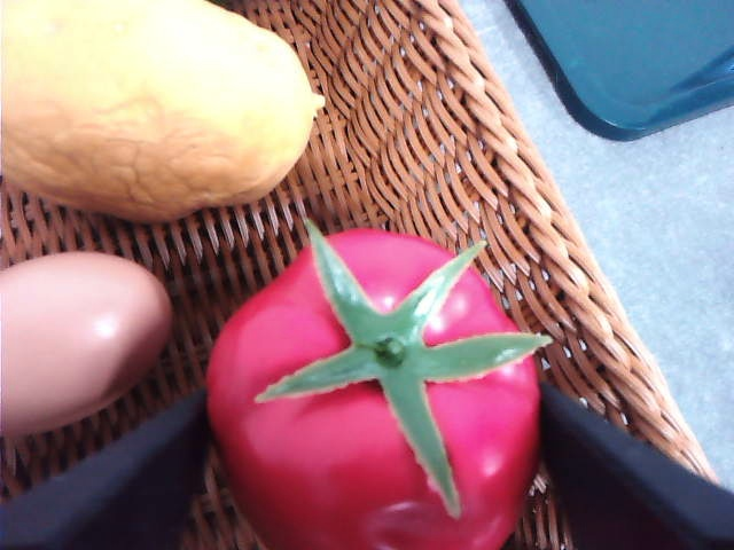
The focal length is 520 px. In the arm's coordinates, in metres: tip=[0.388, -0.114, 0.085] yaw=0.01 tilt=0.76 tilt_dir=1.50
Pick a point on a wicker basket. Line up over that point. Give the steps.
Wicker basket: at (528, 205)
Going straight down, the gripper lands at: (379, 400)
Offset right in the image ≈ 0.041 m
Offset up in the image ≈ 0.051 m
Image right, in the arm's axes = (cos(yaw), sin(yaw)) = (cos(0.01), sin(0.01)) = (1.000, 0.010)
Image up, in the arm's axes = (-sin(yaw), cos(yaw)) = (-0.010, 1.000)
Move = offset right · image right + offset up · image up = 0.041 · (1.000, 0.010) + 0.051 · (-0.010, 1.000) = (0.040, 0.051) m
New position = tip + move = (0.388, -0.114) + (0.040, 0.051) = (0.428, -0.063) m
Distance to move = √(0.040² + 0.051²) = 0.065 m
Lined up before moving (within 0.02 m)? 0.065 ≥ 0.02, so no
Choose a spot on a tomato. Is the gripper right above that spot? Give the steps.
Tomato: at (379, 458)
Going straight down, the gripper lands at: (379, 400)
Offset right in the image ≈ -0.002 m
Offset up in the image ≈ -0.015 m
Image right, in the arm's axes = (cos(yaw), sin(yaw)) = (cos(0.01), sin(0.01)) = (1.000, 0.010)
Image up, in the arm's axes = (-sin(yaw), cos(yaw)) = (-0.010, 1.000)
Move = offset right · image right + offset up · image up = -0.002 · (1.000, 0.010) + (-0.015) · (-0.010, 1.000) = (-0.002, -0.015) m
New position = tip + move = (0.388, -0.114) + (-0.002, -0.015) = (0.386, -0.129) m
Distance to move = √((-0.002)² + (-0.015)²) = 0.015 m
Lined up (within 0.02 m)? 0.015 < 0.02, so yes
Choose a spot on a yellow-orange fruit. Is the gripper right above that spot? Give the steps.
Yellow-orange fruit: at (138, 103)
Going straight down, the gripper lands at: (379, 400)
Offset right in the image ≈ -0.061 m
Offset up in the image ≈ 0.071 m
Image right, in the arm's axes = (cos(yaw), sin(yaw)) = (cos(0.01), sin(0.01)) = (1.000, 0.010)
Image up, in the arm's axes = (-sin(yaw), cos(yaw)) = (-0.010, 1.000)
Move = offset right · image right + offset up · image up = -0.061 · (1.000, 0.010) + 0.071 · (-0.010, 1.000) = (-0.062, 0.070) m
New position = tip + move = (0.388, -0.114) + (-0.062, 0.070) = (0.326, -0.044) m
Distance to move = √((-0.062)² + 0.070²) = 0.094 m
Lined up (within 0.02 m)? 0.094 ≥ 0.02, so no
